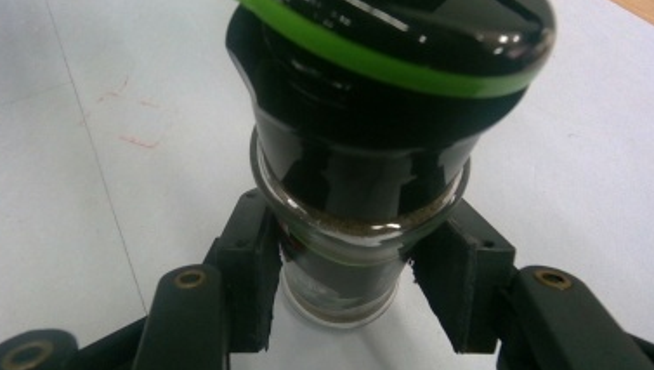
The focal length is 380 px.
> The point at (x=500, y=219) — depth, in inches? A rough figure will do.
6 inches
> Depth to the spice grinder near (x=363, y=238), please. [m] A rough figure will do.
0.06 meters
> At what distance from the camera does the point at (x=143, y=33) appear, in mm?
210 millimeters
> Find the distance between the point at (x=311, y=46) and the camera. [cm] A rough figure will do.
4 centimeters
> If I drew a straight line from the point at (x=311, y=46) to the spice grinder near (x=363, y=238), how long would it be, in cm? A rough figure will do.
3 centimeters
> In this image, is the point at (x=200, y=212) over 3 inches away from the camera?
Yes
